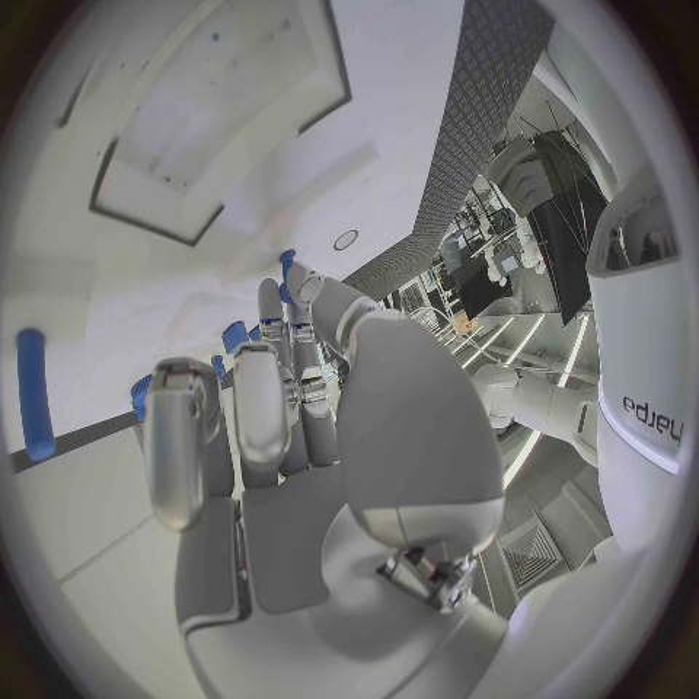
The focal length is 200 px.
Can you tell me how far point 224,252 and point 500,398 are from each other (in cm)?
51.8

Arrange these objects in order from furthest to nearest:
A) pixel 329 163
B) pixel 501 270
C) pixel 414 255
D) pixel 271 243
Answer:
pixel 501 270 → pixel 414 255 → pixel 271 243 → pixel 329 163

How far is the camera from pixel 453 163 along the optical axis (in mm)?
130

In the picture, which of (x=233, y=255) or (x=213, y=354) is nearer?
(x=233, y=255)

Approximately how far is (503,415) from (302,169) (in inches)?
20.78

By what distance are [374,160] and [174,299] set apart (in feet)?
0.45

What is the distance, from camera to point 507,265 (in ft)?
6.11

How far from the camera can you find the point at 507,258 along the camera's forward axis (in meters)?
1.81

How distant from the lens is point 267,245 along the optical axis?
0.11m

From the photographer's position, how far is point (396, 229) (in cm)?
19.8

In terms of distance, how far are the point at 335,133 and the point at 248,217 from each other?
0.168 ft

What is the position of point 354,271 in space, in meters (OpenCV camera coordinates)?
(0.016, -0.081, 0.250)

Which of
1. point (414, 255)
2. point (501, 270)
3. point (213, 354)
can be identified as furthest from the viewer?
point (501, 270)

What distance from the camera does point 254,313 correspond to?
0.570 feet

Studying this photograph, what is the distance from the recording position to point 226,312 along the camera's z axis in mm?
142

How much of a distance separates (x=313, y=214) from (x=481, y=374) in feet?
1.47

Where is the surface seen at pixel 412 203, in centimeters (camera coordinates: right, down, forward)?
(6.8, -11.3, 16.4)

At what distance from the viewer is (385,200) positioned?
0.14 m

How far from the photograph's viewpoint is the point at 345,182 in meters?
0.10

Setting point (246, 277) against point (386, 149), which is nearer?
point (386, 149)

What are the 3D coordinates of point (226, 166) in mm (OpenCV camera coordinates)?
(-35, -44, 44)

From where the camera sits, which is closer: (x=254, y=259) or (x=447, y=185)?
(x=254, y=259)

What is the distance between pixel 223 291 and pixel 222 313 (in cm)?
2.7
